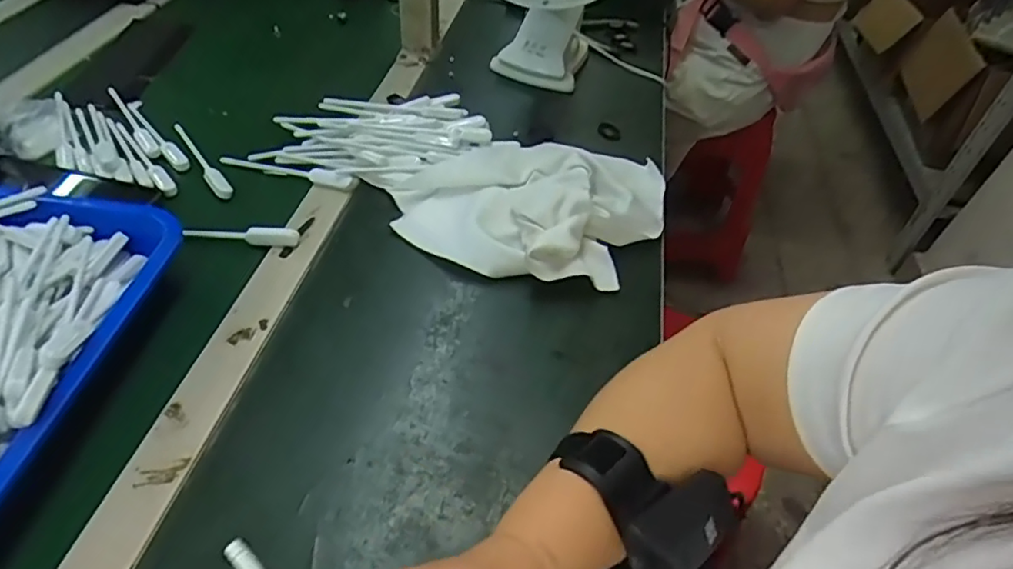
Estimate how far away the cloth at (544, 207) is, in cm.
55.3
